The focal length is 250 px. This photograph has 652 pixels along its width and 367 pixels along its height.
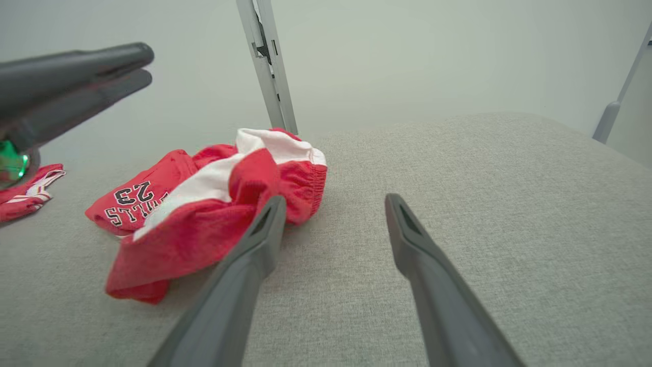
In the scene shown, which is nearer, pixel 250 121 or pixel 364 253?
pixel 364 253

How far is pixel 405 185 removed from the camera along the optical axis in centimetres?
27.7

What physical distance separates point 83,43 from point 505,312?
1.006m

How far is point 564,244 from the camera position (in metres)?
0.196

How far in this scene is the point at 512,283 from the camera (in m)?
0.178

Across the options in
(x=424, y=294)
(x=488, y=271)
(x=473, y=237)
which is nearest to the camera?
(x=424, y=294)

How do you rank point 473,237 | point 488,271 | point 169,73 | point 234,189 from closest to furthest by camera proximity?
point 234,189
point 488,271
point 473,237
point 169,73

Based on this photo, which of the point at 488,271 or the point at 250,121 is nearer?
the point at 488,271

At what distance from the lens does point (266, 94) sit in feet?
2.315

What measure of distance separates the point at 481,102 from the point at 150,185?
2.575 feet

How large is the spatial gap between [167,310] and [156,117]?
2.432 feet

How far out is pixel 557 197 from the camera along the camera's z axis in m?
0.238

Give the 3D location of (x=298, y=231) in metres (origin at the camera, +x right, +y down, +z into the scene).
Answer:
(-0.026, 0.046, 0.241)

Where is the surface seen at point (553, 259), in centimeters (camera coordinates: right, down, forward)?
(17.5, 5.8, 18.7)

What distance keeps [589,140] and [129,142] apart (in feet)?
3.620

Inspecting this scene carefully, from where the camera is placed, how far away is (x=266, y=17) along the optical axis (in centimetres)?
59.7

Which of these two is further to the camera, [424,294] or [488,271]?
[488,271]

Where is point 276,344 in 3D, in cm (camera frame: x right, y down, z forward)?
(-3.3, 10.9, 16.9)

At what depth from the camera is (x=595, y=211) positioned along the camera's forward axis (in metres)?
0.218

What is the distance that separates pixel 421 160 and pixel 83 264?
1.269 ft

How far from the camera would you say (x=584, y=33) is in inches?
23.04

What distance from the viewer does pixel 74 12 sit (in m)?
0.594
